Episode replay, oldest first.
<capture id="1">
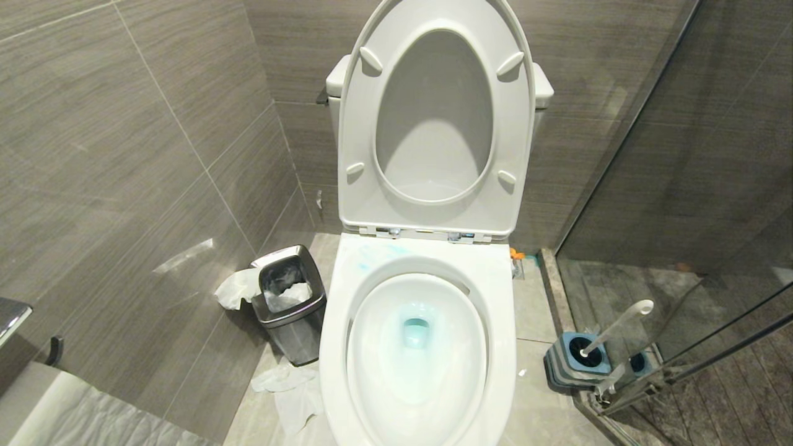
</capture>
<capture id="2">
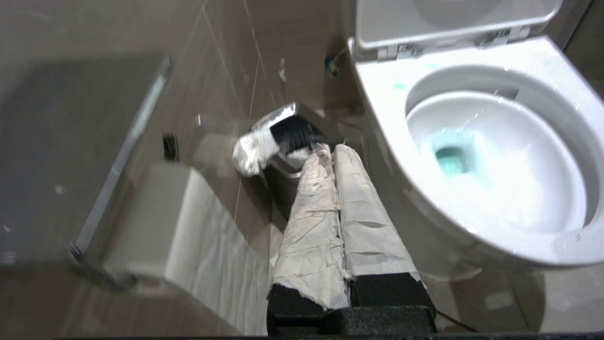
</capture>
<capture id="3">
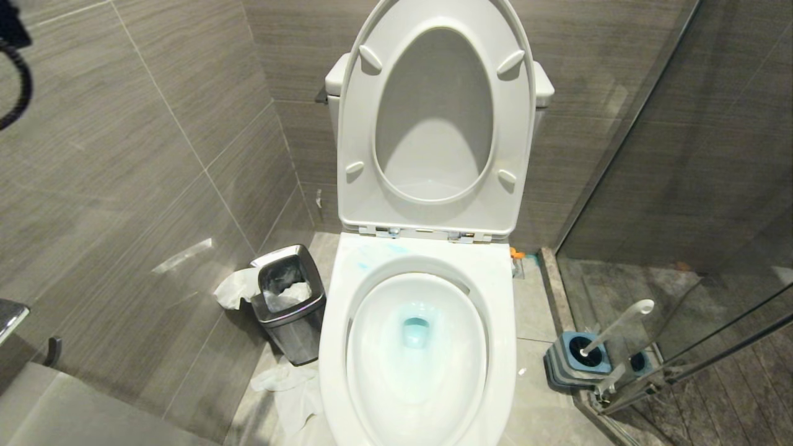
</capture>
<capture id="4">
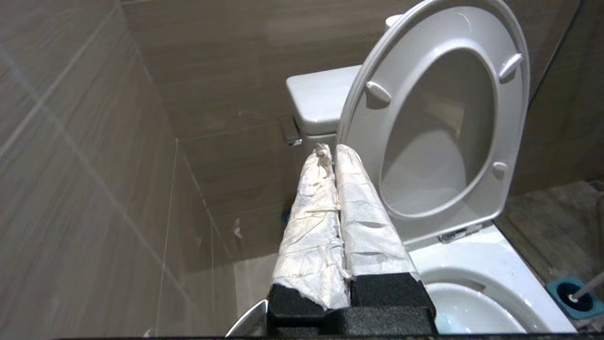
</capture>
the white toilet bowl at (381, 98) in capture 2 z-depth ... 59.4 centimetres
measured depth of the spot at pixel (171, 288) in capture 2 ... 25.0 centimetres
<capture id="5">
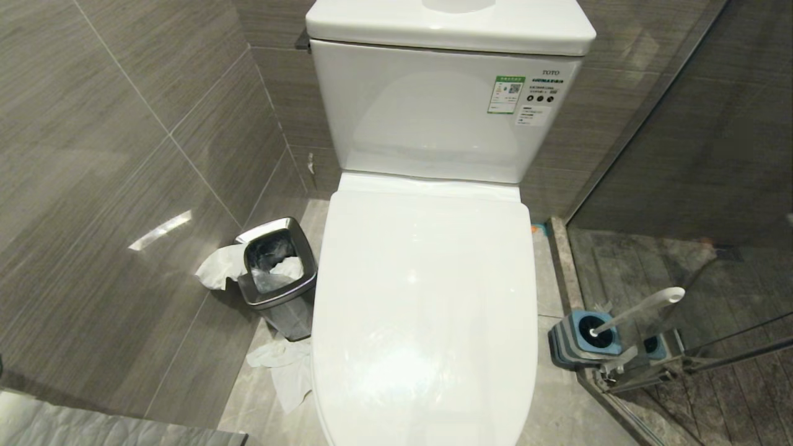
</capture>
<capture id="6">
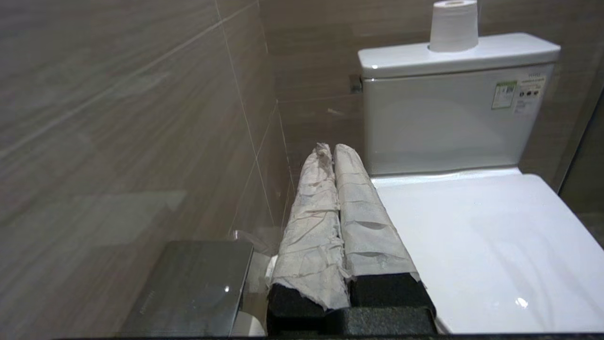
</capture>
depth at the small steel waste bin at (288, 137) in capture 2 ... 86.2 centimetres
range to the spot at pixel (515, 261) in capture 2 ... 40.2 centimetres
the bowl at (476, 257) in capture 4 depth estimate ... 65.3 centimetres
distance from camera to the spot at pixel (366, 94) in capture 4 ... 43.3 centimetres
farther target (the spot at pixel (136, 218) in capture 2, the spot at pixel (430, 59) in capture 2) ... The spot at pixel (430, 59) in capture 2
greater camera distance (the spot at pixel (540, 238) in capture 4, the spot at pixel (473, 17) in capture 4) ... The spot at pixel (540, 238) in capture 4
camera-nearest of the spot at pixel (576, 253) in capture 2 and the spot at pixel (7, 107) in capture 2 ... The spot at pixel (7, 107) in capture 2
